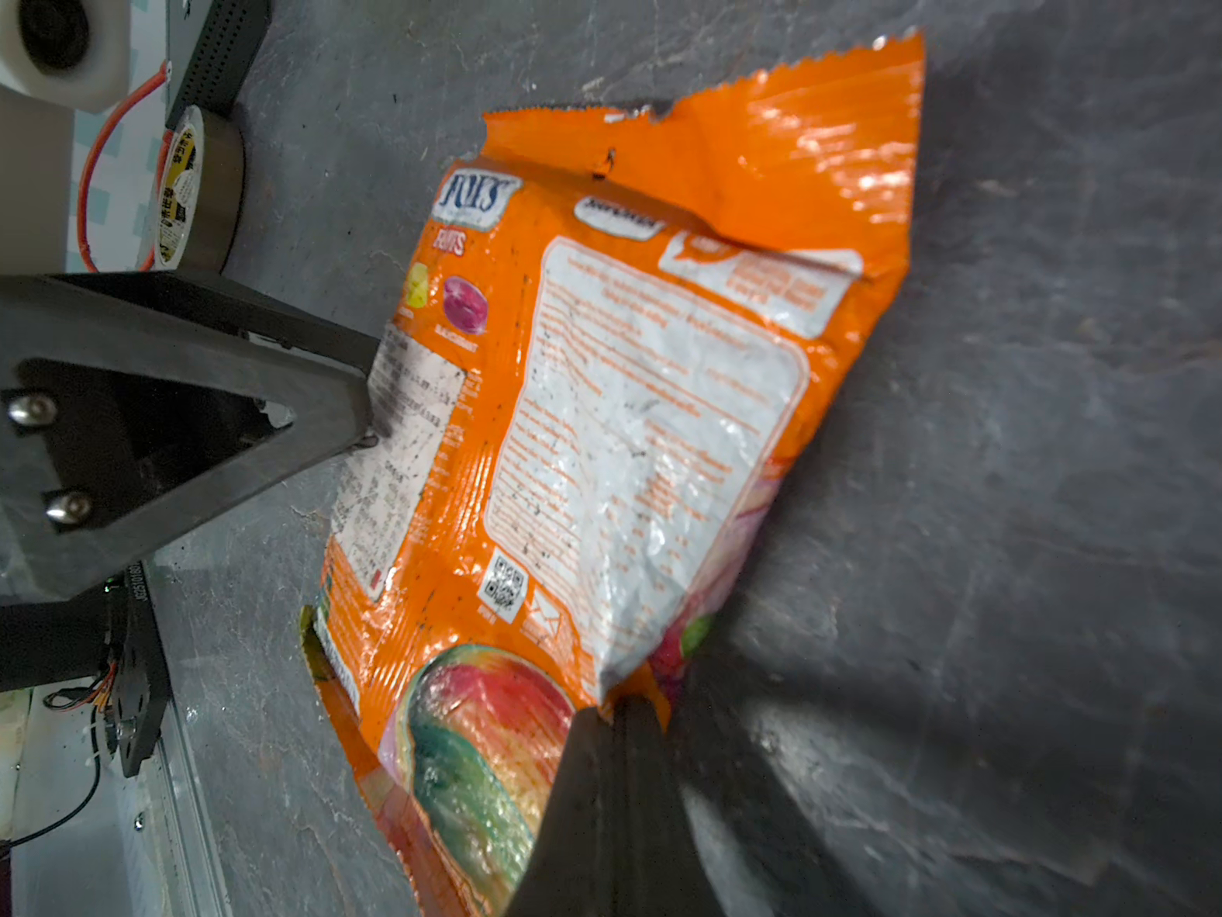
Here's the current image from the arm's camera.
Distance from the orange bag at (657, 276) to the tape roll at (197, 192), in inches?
13.1
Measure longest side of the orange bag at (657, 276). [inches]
7.0
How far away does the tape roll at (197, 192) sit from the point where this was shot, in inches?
11.5
